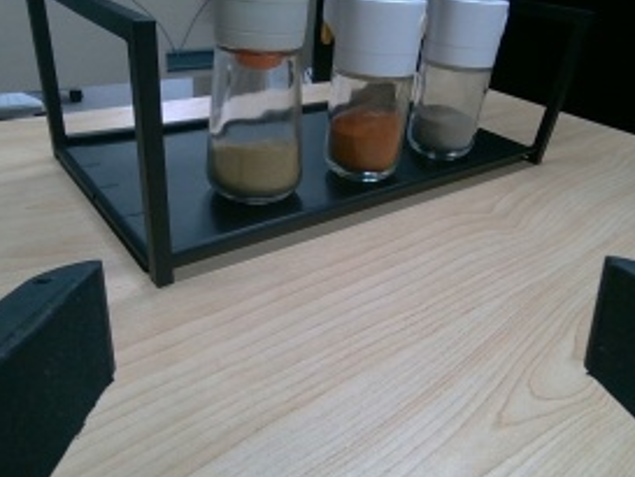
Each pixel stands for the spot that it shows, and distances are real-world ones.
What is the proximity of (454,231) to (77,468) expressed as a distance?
315mm

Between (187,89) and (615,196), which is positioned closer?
(615,196)

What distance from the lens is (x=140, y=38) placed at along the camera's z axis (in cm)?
21.8

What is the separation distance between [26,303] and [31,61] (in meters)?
1.644

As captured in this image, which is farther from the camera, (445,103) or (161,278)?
(445,103)

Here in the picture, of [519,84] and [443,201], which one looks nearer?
[443,201]

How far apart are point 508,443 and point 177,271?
20.9 centimetres

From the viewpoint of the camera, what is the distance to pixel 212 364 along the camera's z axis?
25.5cm

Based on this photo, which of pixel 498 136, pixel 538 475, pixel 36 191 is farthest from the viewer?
pixel 498 136

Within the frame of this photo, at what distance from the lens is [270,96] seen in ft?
1.081

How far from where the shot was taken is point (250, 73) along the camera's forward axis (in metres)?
0.318

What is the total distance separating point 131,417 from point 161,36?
160.5cm

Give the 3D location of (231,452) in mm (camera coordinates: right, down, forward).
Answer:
(-37, 92, 213)

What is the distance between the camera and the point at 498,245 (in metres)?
0.402

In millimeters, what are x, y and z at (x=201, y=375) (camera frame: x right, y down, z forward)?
(-58, 68, 247)

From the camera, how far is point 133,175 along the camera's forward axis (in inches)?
15.75

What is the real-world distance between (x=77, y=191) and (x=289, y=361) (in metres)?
0.245

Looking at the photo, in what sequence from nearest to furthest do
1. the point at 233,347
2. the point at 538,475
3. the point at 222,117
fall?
the point at 538,475, the point at 233,347, the point at 222,117

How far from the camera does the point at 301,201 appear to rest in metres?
0.393

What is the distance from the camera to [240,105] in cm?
32.9

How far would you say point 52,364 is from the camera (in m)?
0.071

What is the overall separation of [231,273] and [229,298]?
26 mm

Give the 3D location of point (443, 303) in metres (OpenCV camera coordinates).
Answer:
(0.079, 0.041, 0.324)
